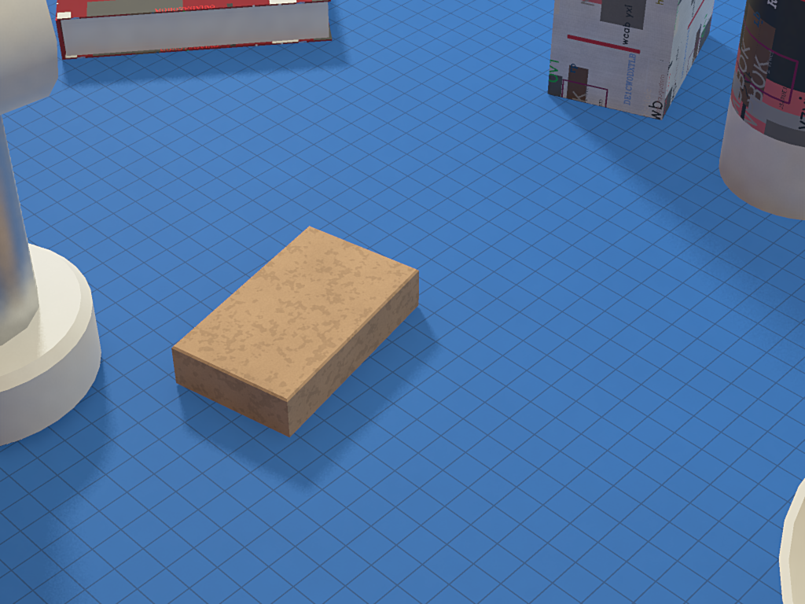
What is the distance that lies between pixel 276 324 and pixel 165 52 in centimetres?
26.0

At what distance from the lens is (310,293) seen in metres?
0.617

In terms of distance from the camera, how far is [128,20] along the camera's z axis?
79.1 cm

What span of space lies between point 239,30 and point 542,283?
0.253 meters

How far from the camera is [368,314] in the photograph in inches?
23.91

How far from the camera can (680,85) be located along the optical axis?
0.776 metres

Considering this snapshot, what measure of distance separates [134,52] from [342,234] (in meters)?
0.198

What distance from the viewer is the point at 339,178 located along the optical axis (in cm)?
71.6

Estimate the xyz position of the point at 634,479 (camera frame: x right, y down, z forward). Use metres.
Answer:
(0.088, 0.068, 0.566)

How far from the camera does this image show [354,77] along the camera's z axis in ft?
2.576

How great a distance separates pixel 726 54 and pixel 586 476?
0.327 meters

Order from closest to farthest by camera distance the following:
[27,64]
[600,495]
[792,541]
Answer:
1. [792,541]
2. [27,64]
3. [600,495]

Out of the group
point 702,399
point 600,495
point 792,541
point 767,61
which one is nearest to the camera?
point 792,541

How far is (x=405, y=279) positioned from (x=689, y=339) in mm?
123

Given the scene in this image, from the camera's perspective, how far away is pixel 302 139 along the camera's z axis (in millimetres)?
741

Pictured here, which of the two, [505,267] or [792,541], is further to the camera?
[505,267]

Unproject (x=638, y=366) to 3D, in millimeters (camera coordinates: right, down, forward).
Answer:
(98, 27, 615)

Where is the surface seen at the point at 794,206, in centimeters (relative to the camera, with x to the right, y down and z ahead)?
(18.2, -4.4, 68.7)

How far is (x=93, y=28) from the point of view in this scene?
0.791 metres

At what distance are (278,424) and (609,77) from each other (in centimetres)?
28.0

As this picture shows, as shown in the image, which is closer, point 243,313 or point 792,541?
point 792,541

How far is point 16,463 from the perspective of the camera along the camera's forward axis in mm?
572

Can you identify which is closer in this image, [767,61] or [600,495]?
[600,495]
